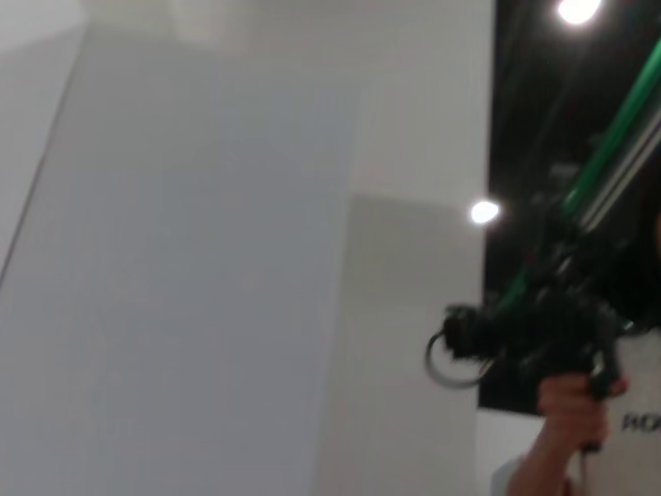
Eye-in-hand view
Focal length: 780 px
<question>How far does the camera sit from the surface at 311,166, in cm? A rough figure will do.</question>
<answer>99</answer>
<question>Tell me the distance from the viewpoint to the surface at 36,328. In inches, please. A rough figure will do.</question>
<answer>33</answer>
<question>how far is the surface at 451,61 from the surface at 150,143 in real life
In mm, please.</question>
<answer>1557</answer>
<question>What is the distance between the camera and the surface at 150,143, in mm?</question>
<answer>969</answer>
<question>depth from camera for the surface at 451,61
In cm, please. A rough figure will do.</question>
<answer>235</answer>
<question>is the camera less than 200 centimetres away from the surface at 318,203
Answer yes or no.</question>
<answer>Yes</answer>
